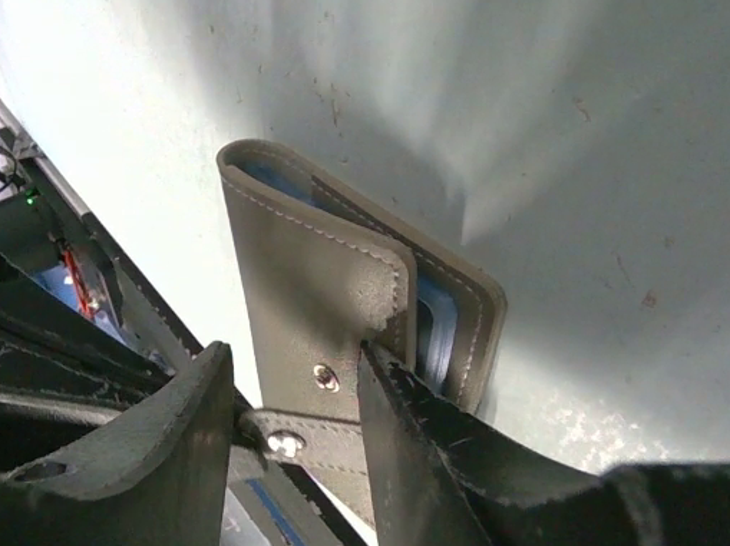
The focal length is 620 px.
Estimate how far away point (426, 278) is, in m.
0.13
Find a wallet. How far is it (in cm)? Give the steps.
Location: (350, 281)
Edges: (249, 428), (392, 214)
Apparent size = √((392 - 249)² + (428 - 214)²) = 257 px
Physical size ≈ 6.3 cm
Distance = focal length · physical size / apparent size = 620 · 6.3 / 257 = 15.2 cm
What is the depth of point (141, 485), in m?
0.07
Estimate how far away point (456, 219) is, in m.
0.12
